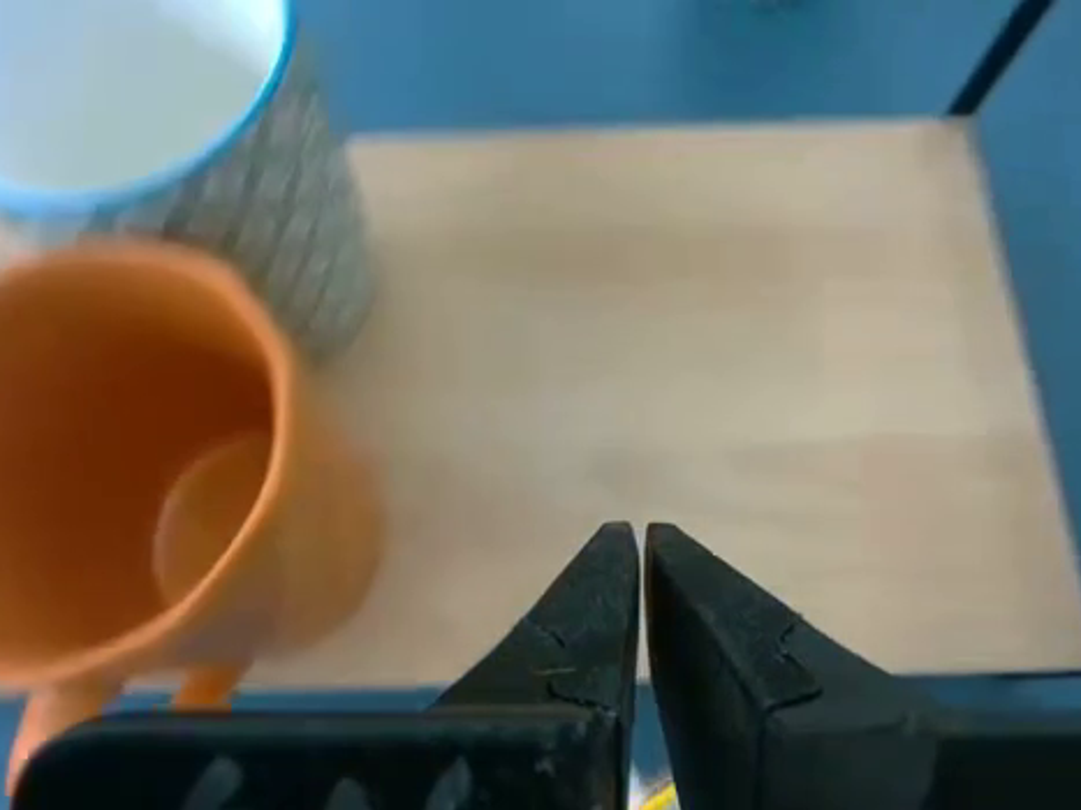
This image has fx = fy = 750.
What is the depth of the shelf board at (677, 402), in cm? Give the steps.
Physical span ≈ 21.9 cm
Edge pixels: (343, 411), (1030, 393)
Apparent span = √((1030 − 343)² + (411 − 393)²) = 687 px
Depth = focal length × physical span / apparent span = 750 × 21.9 / 687 = 23.9 cm
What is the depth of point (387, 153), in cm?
27.5
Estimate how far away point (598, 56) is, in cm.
34.2
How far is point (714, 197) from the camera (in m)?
0.263
